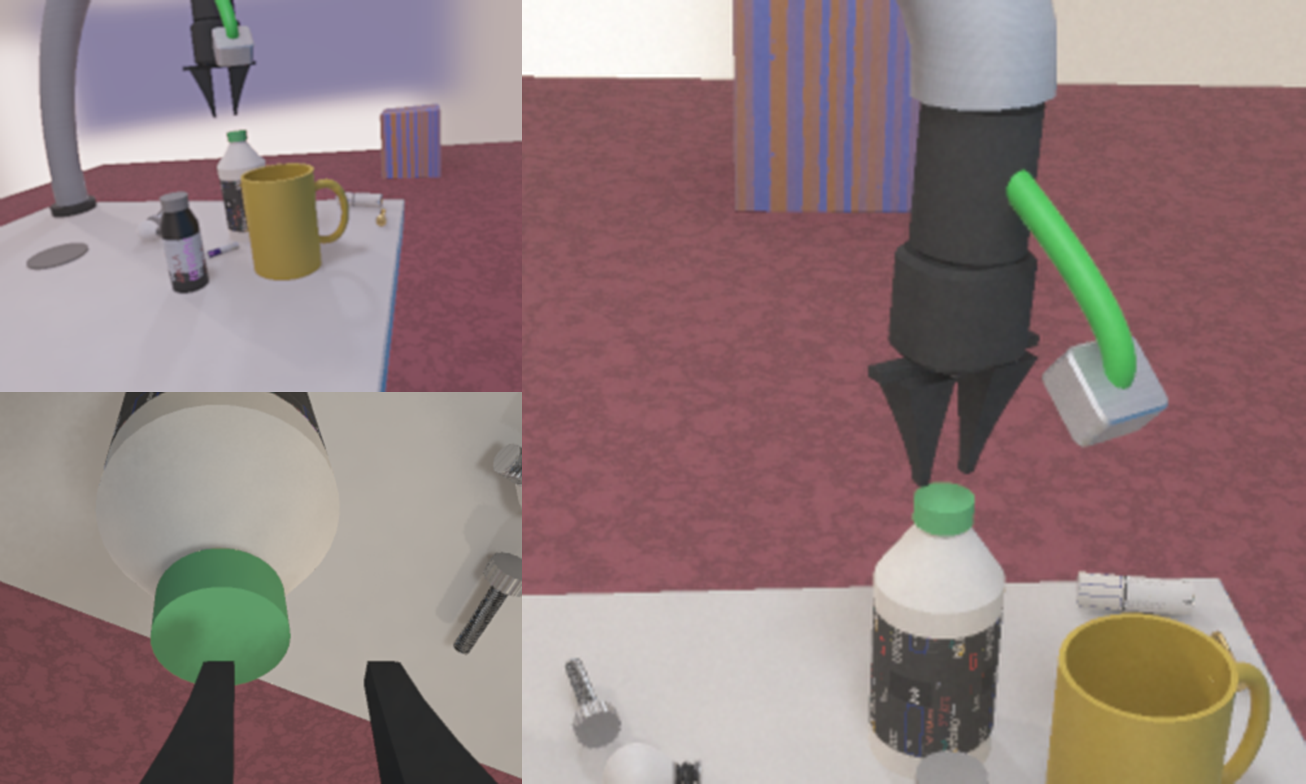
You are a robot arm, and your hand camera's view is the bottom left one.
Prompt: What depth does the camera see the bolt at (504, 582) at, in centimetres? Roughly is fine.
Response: 30 centimetres.

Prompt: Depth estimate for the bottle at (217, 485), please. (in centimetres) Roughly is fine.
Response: 13 centimetres.

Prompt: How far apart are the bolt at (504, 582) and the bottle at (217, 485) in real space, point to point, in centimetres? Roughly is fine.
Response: 21 centimetres.

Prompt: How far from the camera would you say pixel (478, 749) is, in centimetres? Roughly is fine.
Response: 43 centimetres.

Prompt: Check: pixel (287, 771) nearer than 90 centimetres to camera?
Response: No.

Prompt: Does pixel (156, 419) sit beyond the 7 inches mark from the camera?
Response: No.

